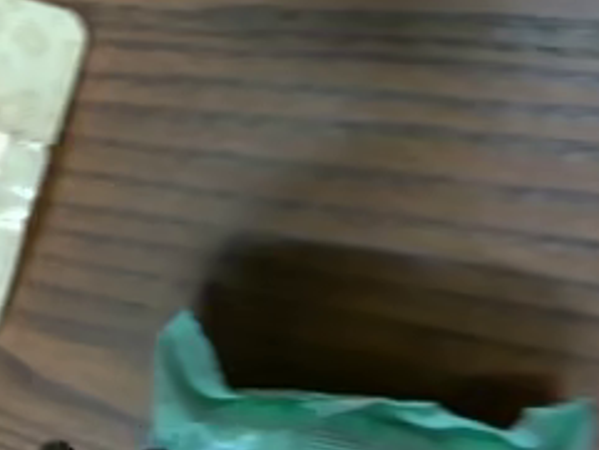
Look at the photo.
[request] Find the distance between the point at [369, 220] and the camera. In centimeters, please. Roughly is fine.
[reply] 16 cm from the camera.
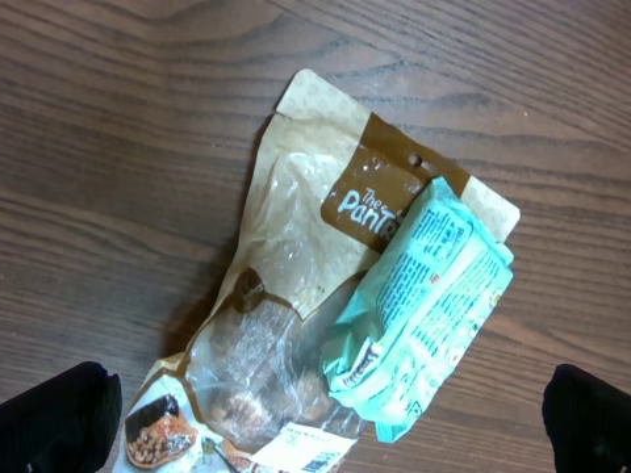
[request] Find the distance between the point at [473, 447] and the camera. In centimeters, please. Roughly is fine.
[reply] 30 cm from the camera.
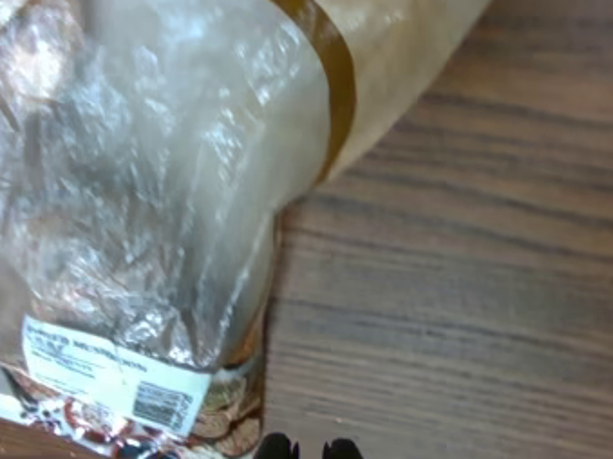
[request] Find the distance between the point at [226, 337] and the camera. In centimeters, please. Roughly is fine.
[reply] 15 cm from the camera.
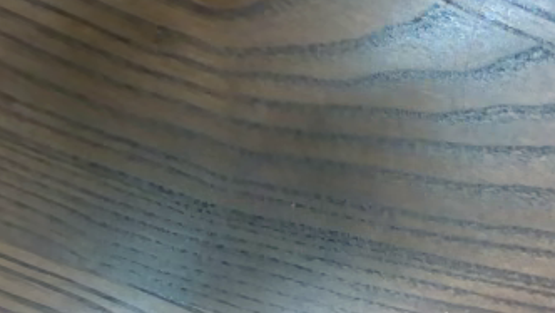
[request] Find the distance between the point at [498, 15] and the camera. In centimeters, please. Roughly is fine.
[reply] 15 cm from the camera.
